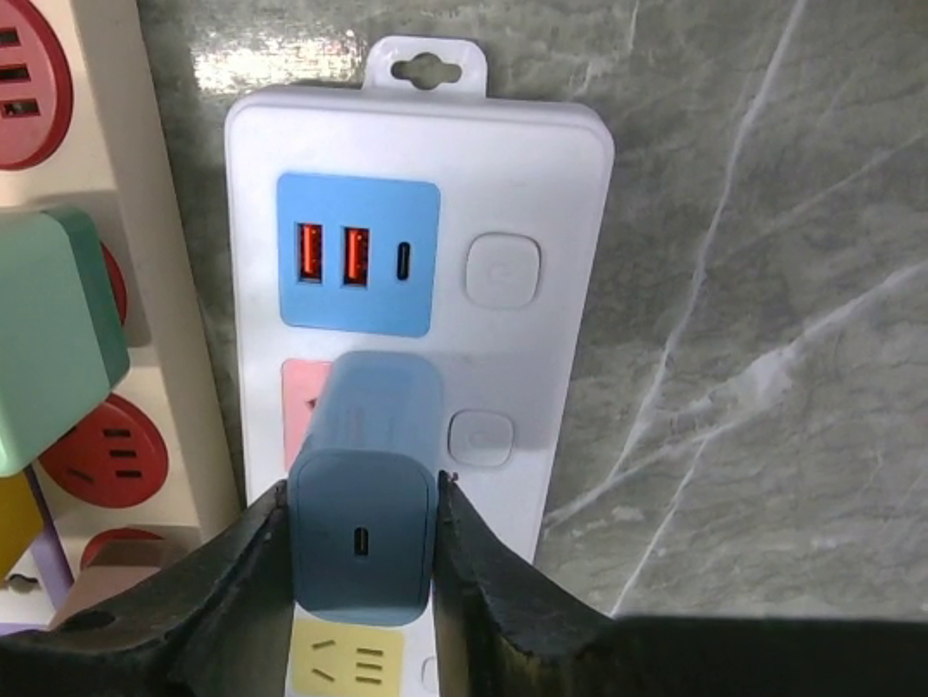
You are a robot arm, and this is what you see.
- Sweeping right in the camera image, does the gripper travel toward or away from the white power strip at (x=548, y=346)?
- Toward
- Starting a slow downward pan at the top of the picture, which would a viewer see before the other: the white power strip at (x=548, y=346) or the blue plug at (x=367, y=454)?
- The white power strip
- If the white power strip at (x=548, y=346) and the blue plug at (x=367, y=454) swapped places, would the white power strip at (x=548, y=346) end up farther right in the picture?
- No
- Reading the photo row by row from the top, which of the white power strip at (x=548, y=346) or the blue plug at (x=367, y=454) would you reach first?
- The white power strip
